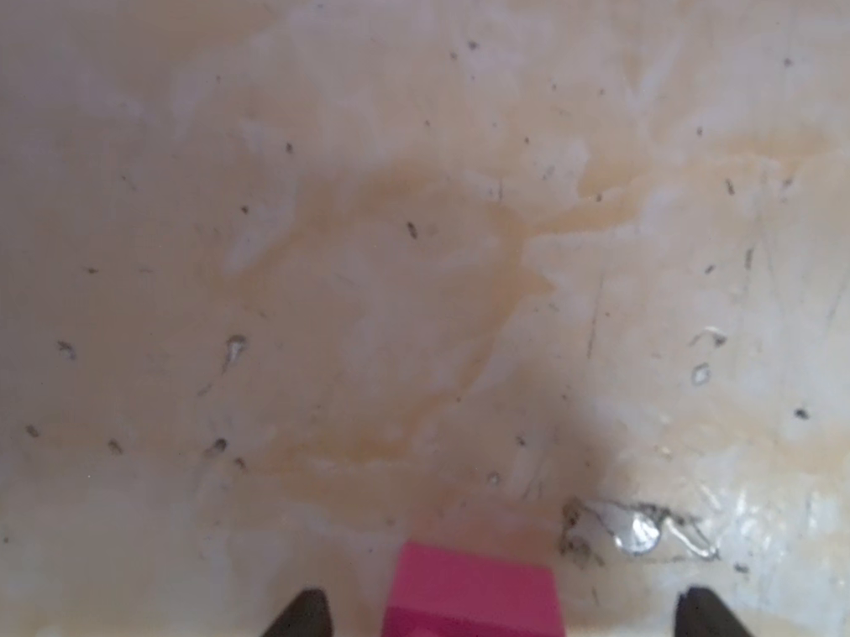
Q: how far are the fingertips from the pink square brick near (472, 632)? The gap is 0.2 in.
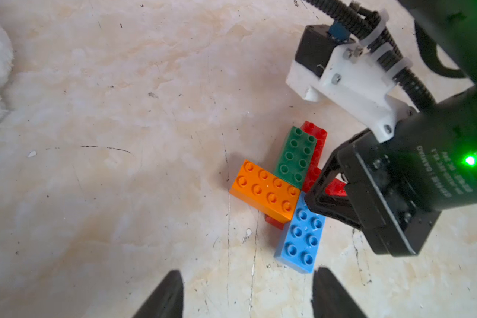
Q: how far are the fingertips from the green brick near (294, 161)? The gap is 7.0 in.
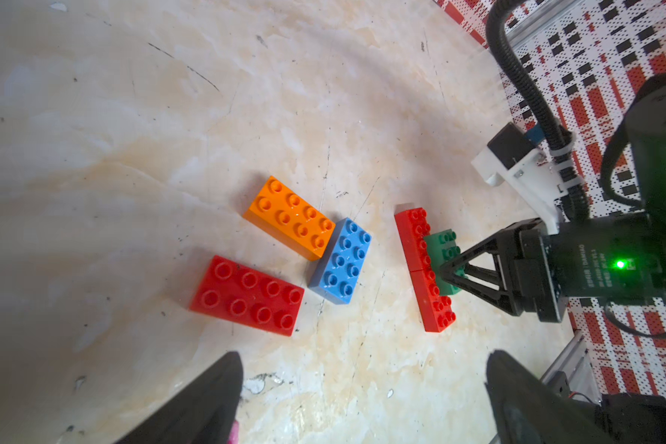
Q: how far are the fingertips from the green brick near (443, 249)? The gap is 7.9 in.
